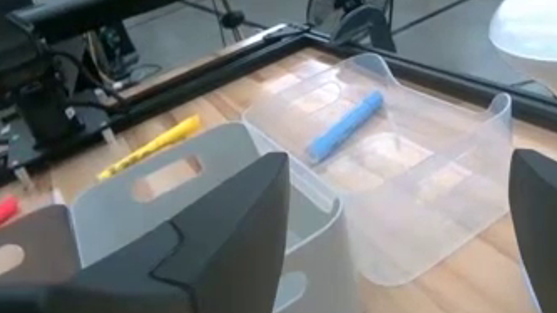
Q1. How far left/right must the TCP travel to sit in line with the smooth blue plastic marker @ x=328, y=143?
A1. left: 3.7 cm

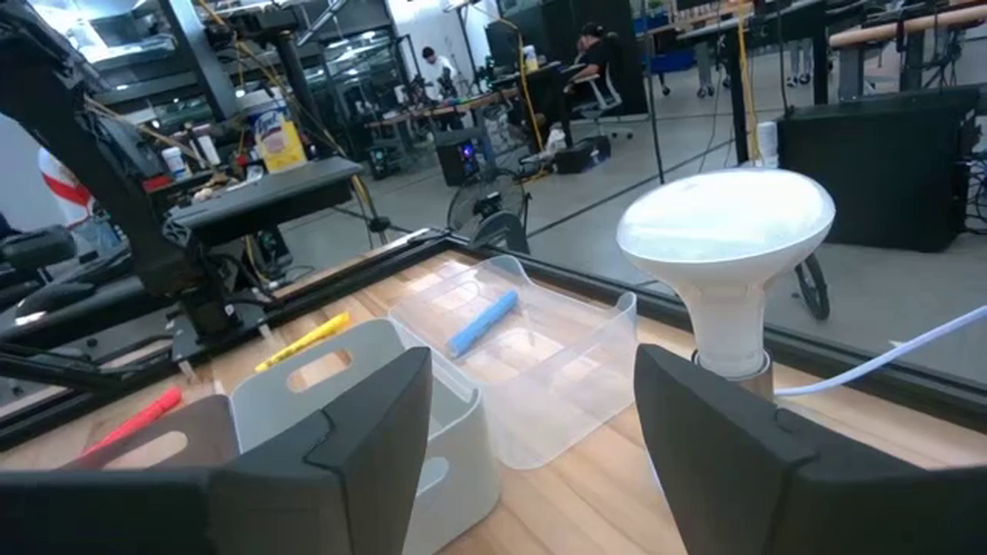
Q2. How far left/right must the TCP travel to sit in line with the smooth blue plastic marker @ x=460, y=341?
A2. left: 4.5 cm

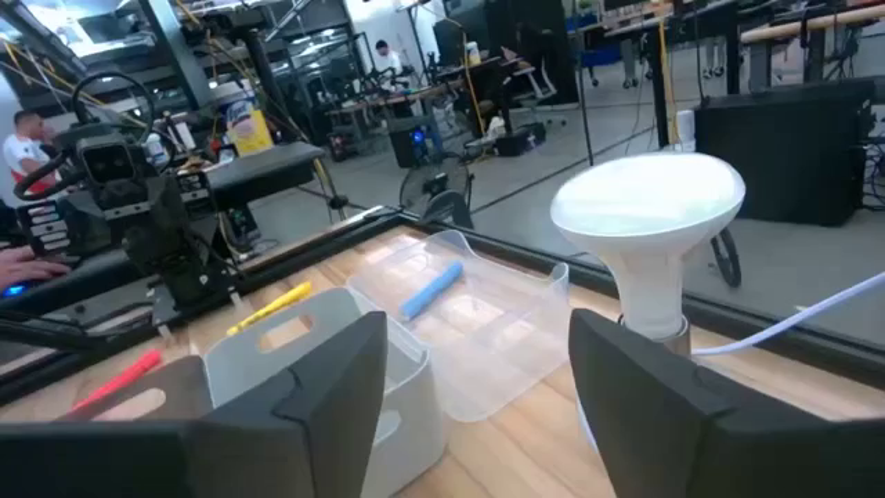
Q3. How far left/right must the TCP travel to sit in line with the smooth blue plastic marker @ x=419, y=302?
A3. left: 3.7 cm

